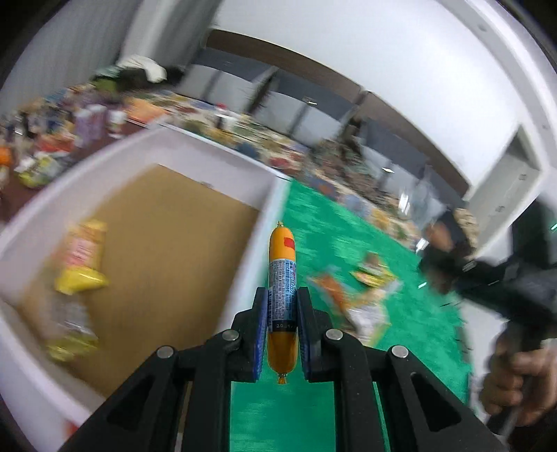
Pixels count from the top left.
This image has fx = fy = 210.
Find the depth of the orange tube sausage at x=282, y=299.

roughly 4.4 inches

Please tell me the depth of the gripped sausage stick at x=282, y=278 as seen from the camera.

roughly 4.7 inches

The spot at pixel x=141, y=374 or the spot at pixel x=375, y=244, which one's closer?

the spot at pixel x=141, y=374

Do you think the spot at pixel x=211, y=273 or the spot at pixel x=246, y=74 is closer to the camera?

the spot at pixel x=211, y=273

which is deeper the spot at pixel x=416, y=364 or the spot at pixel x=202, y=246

the spot at pixel x=202, y=246

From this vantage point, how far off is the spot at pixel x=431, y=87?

roughly 40.4 inches

